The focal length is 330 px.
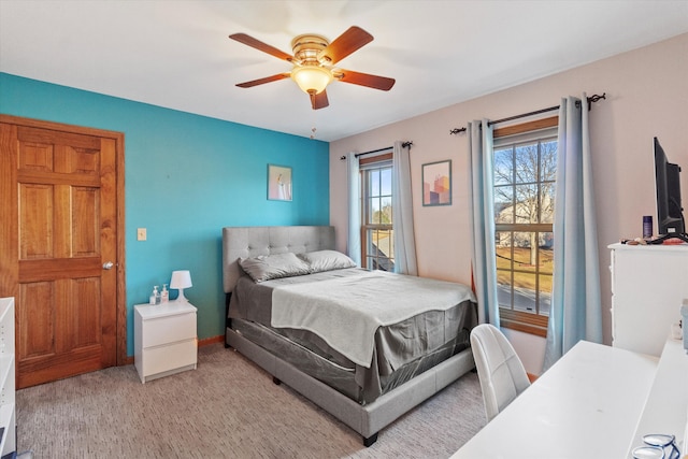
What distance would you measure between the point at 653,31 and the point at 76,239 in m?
4.47

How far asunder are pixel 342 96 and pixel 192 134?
165cm

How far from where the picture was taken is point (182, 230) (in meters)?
3.43

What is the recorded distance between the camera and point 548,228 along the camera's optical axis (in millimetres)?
2727

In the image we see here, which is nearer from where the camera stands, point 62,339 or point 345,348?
point 345,348

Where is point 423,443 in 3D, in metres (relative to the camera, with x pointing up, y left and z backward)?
(-1.29, -0.48, -2.01)

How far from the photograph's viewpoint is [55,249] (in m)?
2.78

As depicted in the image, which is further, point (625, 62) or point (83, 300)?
point (83, 300)

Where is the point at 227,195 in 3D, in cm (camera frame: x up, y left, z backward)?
(39, 132, -375)

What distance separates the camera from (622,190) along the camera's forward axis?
7.47ft

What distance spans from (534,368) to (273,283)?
7.74 ft

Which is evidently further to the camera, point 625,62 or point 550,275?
point 550,275

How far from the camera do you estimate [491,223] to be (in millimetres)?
2877

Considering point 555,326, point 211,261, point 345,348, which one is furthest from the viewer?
point 211,261

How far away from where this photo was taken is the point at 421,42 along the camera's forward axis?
2.15m

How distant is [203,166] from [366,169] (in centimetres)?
192

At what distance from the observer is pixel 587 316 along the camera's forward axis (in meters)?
2.33

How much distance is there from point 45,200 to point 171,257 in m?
1.08

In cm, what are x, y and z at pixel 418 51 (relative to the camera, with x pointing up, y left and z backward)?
(121, -51, -226)

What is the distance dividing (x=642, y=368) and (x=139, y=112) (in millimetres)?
4051

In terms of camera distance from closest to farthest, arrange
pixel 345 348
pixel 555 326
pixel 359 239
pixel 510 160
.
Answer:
pixel 345 348, pixel 555 326, pixel 510 160, pixel 359 239

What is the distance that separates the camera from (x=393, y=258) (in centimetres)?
388

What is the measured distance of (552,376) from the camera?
138 cm
